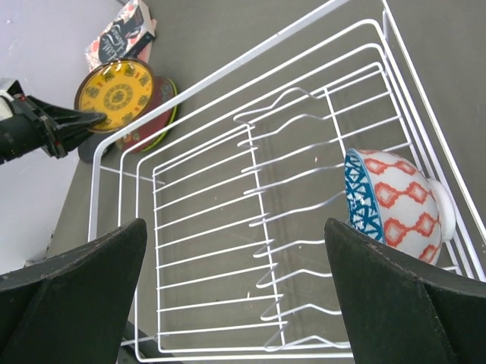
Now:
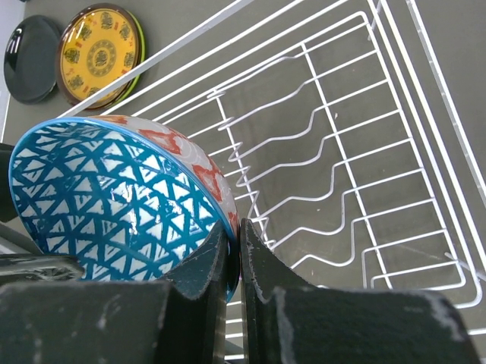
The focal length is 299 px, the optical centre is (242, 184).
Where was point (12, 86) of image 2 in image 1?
[81, 153]
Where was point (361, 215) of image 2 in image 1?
hidden
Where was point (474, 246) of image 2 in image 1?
hidden
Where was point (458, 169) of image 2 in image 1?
hidden
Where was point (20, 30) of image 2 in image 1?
hidden
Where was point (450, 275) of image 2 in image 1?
hidden
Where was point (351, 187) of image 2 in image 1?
hidden
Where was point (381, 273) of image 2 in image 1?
hidden
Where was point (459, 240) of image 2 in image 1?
hidden
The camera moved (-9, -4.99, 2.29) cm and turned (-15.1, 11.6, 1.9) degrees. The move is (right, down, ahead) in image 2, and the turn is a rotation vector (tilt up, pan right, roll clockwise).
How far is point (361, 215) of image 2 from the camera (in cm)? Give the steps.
In image 1: hidden, so can't triangulate
Estimated depth ≈ 31.7 cm
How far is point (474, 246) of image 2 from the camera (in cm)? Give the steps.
In image 1: hidden, so can't triangulate
Estimated depth ≈ 27.9 cm
